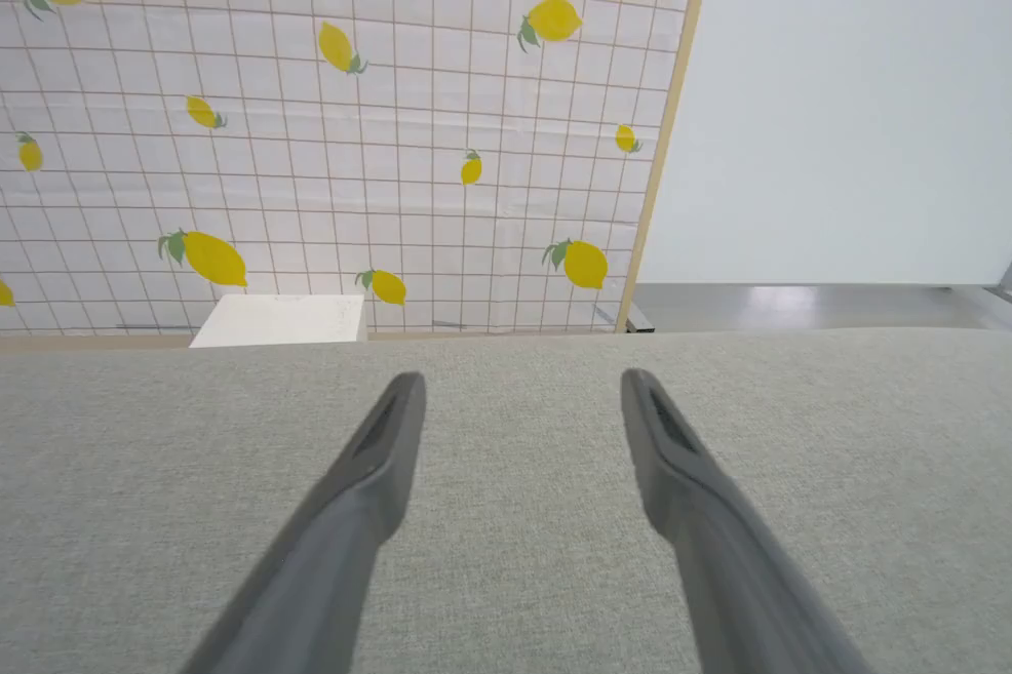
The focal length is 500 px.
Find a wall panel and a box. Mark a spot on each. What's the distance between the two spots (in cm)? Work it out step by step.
Wall panel: at (262, 153), depth: about 68.0 cm
Box: at (283, 321), depth: about 73.9 cm
Offset across the image: about 22.8 cm
Depth offset = 73.9 - 68.0 = 5.9 cm
Total distance = sqrt(offset across the image^2 + depth offset^2) = sqrt(22.8^2 + 5.9^2) = 23.6 cm
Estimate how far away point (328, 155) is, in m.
0.696
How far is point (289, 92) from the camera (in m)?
0.646
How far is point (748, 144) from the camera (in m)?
0.968
